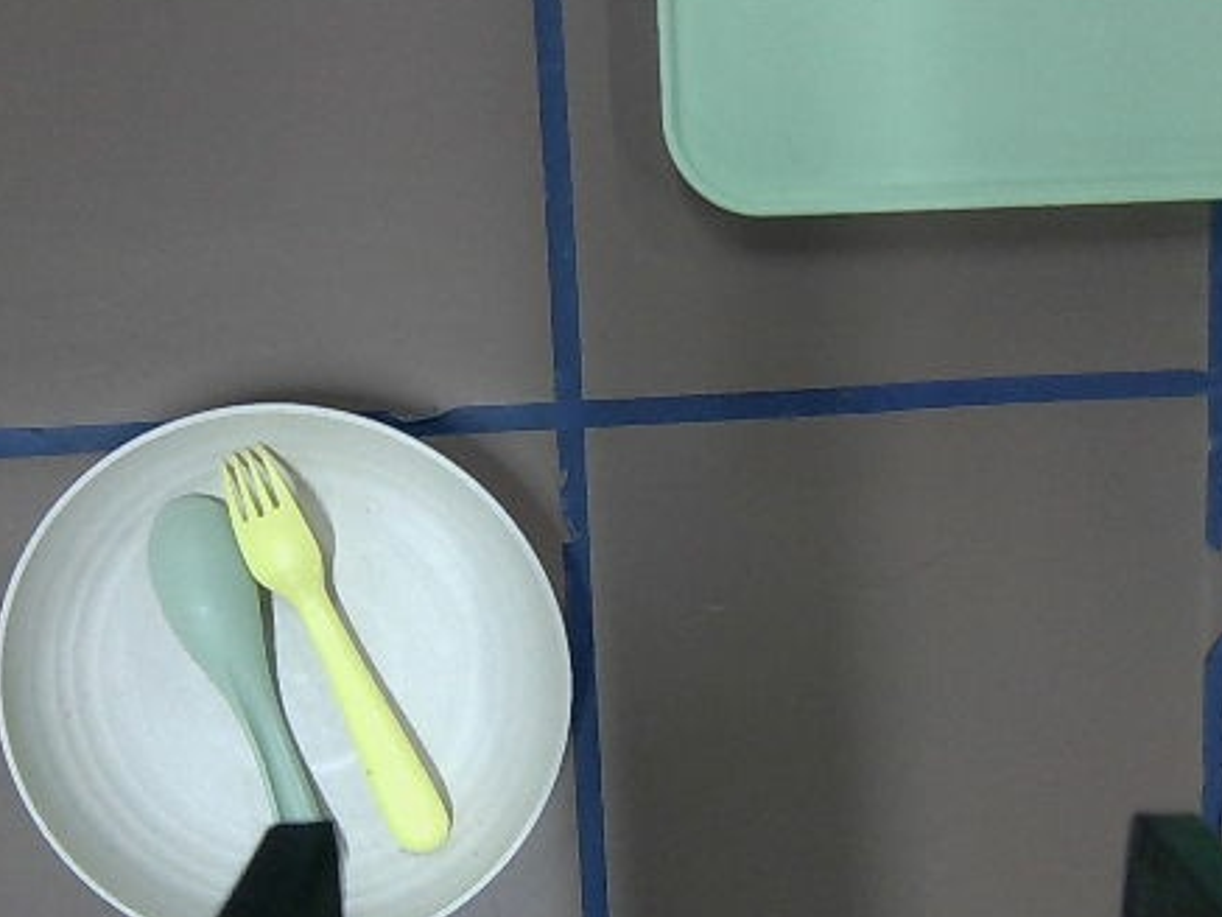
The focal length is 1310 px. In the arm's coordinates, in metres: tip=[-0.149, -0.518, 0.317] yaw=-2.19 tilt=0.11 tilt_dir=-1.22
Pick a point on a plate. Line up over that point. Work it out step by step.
Plate: pixel (124, 747)
Going straight down, the gripper lands at: (632, 540)
Gap right in the picture ~ -0.187 m
Gap up in the picture ~ -0.072 m
Picture right, in the arm's axes = (cos(yaw), sin(yaw)) = (cos(-2.19), sin(-2.19)) = (-0.580, -0.814)
Picture up, in the arm's axes = (-sin(yaw), cos(yaw)) = (0.814, -0.580)
Move = gap right * picture right + gap up * picture up = -0.187 * (-0.580, -0.814) + (-0.072) * (0.814, -0.580) = (0.050, 0.194) m
Goal = tip + move = (-0.149, -0.518) + (0.050, 0.194) = (-0.099, -0.324) m
Distance to move = sqrt(0.050**2 + 0.194**2) = 0.200 m
Already lined up (within 0.02 m)? 0.200 >= 0.02, so no
